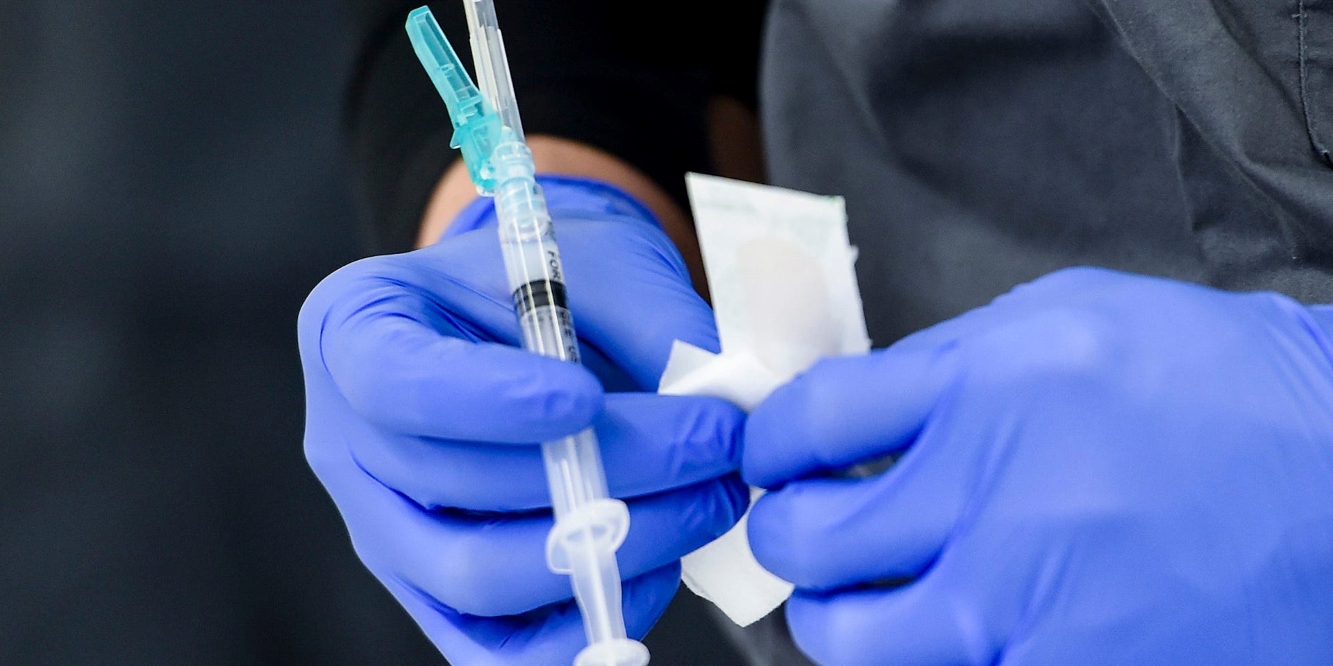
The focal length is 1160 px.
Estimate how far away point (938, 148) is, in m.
0.336
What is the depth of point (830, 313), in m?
0.238
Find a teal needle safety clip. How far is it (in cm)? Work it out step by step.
Pixel: (459, 99)
Edge pixels: (417, 8), (493, 191)
Size in the image = sqrt((493 - 417)^2 + (191 - 8)^2) = 198 px
Real size: about 4.2 cm
Depth = focal length * real size / size in the image = 1160 * 4.2 / 198 = 24.6 cm
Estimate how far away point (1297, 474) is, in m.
0.216
